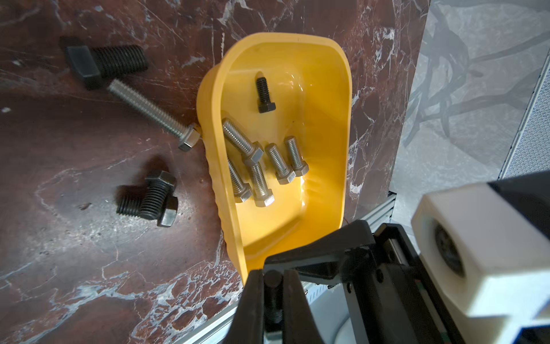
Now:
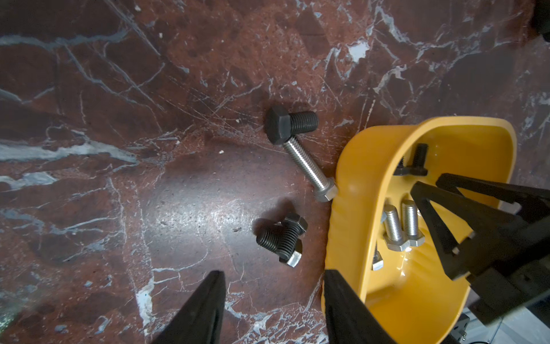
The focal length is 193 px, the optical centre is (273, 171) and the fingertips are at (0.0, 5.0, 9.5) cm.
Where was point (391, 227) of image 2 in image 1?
[277, 163]
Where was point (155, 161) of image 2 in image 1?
out of view
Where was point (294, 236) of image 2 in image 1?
[161, 194]
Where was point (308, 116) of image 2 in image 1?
[128, 50]
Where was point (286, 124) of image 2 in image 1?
[85, 59]
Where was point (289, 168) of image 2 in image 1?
[136, 121]
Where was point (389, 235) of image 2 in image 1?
[277, 171]
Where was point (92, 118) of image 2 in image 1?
out of view
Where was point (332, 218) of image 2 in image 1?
[209, 168]
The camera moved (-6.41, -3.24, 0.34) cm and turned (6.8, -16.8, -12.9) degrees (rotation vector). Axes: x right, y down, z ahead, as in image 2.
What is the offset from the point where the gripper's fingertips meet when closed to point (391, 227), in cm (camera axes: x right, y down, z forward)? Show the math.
In image 1: (277, 163)
Lens distortion: small
With the camera's turn undone = (277, 163) rotated by (-6.8, 16.8, 12.9) degrees = (334, 194)
Parallax in x = 334 - 391 = -57 px
Pixels from centre = 334 - 273 = 61 px
Depth = (focal length * move right - pixels from centre * move ahead) / parallax = (193 * (-6.41) - 61 * 0.34) / (-57) = (-1237.13 - 20.74) / (-57) = -1257.87 / (-57) = 22.1 cm
Right of the camera: about 13.5 cm
Down from the camera: about 6.0 cm
Offset = (right, down, depth) - fingertips = (13.5, 6.0, 22.1) - (0.0, 5.0, 9.5) = (13.5, 1.0, 12.6) cm
Between the fingers? no
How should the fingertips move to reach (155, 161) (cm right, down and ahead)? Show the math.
In image 1: out of view, so can't triangulate
Estimated depth: about 13.5 cm
Right of the camera = (x - centre x) * depth / focal length = (155 - 273) * 13.5 / 193 = -8.3 cm
Down from the camera = (y - centre y) * depth / focal length = (161 - 171) * 13.5 / 193 = -0.7 cm
Offset = (right, down, depth) - fingertips = (-8.3, -0.7, 13.5) - (0.0, 5.0, 9.5) = (-8.3, -5.7, 4.0) cm
Between the fingers? no
